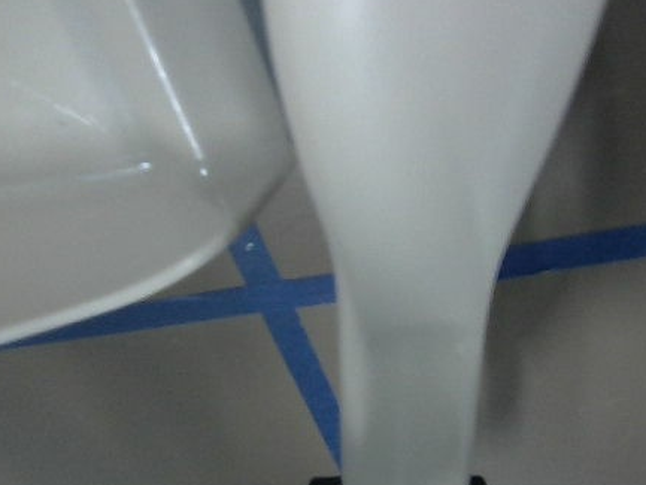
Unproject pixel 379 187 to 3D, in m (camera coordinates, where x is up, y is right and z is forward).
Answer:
(0.007, 0.008, 0.091)

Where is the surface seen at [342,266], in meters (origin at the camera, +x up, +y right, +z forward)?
(-0.004, 0.003, 0.107)

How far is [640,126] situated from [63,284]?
4.91 inches

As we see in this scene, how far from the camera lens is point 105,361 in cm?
20.7

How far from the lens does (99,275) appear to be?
0.504ft

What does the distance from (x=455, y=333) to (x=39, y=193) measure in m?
0.103

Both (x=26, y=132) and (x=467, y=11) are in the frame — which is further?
(x=26, y=132)

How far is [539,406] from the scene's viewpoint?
0.628 feet

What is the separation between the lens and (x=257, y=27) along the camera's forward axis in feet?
0.425

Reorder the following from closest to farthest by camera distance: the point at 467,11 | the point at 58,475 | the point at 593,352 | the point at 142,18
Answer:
the point at 467,11 → the point at 142,18 → the point at 593,352 → the point at 58,475

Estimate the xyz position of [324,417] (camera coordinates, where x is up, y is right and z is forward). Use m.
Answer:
(-0.053, 0.000, 0.208)

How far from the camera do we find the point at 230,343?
0.193 metres

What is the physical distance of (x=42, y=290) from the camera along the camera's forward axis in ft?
0.494

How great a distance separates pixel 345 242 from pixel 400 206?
0.012 m

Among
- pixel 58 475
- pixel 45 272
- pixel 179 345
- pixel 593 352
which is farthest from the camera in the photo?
pixel 58 475

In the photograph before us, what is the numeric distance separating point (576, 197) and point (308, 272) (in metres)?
0.066

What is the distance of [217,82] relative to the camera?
137mm

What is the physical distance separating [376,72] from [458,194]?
0.021 m

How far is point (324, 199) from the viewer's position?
0.320 ft

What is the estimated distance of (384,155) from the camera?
0.088 metres

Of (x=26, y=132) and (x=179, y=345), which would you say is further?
(x=179, y=345)
